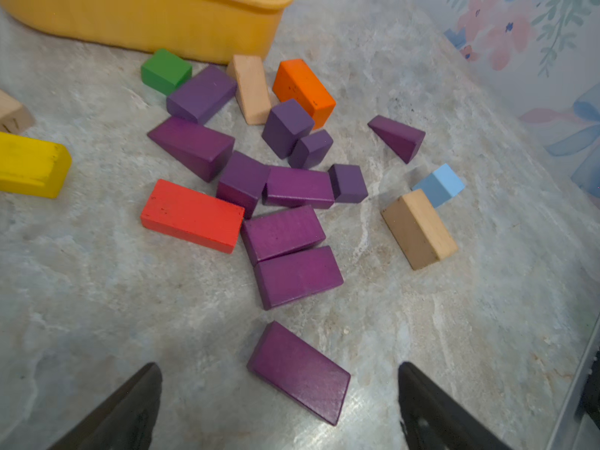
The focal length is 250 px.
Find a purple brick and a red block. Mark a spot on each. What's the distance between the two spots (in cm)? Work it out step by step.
Purple brick: pixel (201, 96), depth ≈ 20.8 cm
Red block: pixel (182, 213), depth ≈ 16.3 cm
Offset in the image plane ≈ 9.3 cm
Depth offset = 20.8 − 16.3 = 4.5 cm
Straight-line distance = √(offset in the image plane² + depth offset²) = √(9.3² + 4.5²) = 10.3 cm
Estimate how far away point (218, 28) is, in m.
0.212
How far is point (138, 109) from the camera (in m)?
0.200
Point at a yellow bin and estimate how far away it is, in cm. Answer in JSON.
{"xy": [207, 30], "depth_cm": 21.2}
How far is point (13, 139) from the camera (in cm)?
14.6
